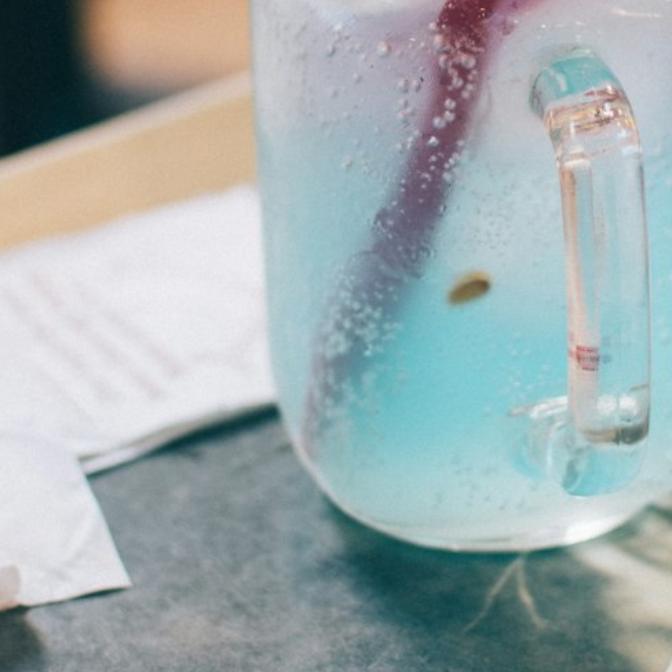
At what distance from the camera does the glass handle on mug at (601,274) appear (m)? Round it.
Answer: 0.53 m.
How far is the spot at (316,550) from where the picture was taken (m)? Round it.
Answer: 0.60 m.
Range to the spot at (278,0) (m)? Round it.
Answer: 0.58 m.
